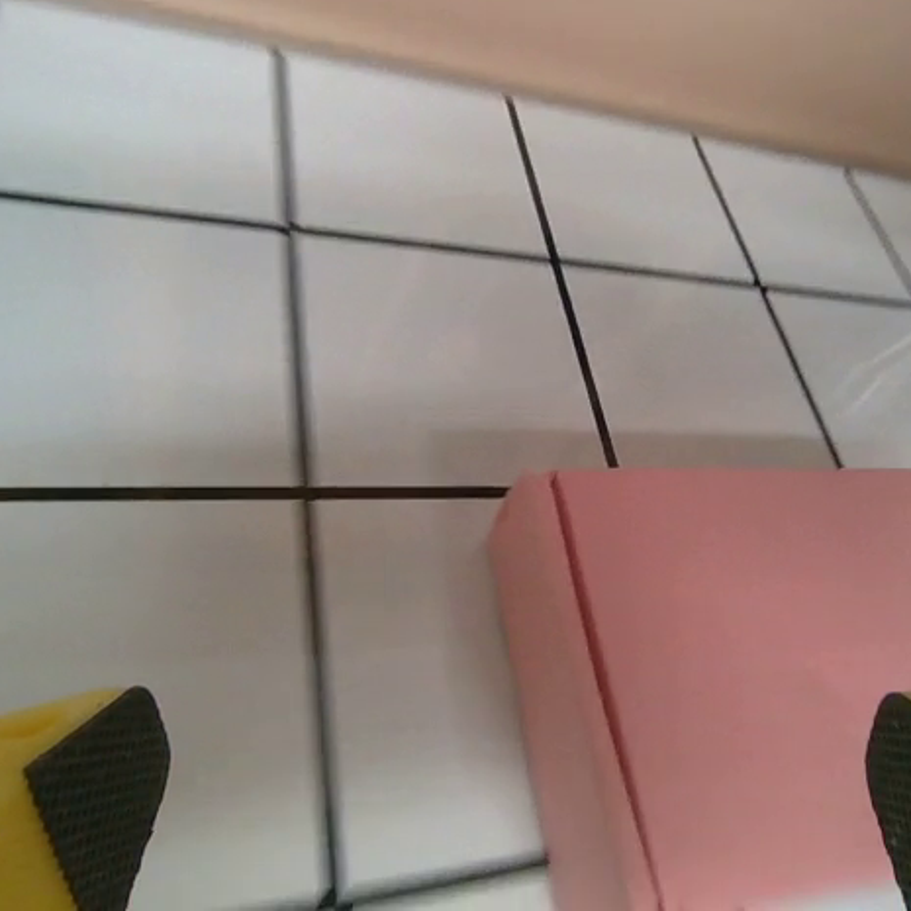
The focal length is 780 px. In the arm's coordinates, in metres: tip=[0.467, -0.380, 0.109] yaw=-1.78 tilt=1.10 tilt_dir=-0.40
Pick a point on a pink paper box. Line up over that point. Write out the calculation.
Pink paper box: pixel (767, 657)
Going straight down, the gripper lands at: (346, 840)
Gap right in the picture ≈ 0.088 m
Gap up in the picture ≈ 0.039 m
Picture right, in the arm's axes = (cos(yaw), sin(yaw)) = (cos(-1.78), sin(-1.78)) = (-0.208, -0.978)
Picture up, in the arm's axes = (-sin(yaw), cos(yaw)) = (0.978, -0.208)
Move = gap right · picture right + gap up · picture up = 0.088 · (-0.208, -0.978) + 0.039 · (0.978, -0.208) = (0.020, -0.094) m
Target = tip + move = (0.467, -0.380) + (0.020, -0.094) = (0.487, -0.474) m
Length of the move = √(0.020² + (-0.094)²) = 0.096 m
Lined up already (within 0.02 m)? 0.096 ≥ 0.02, so no
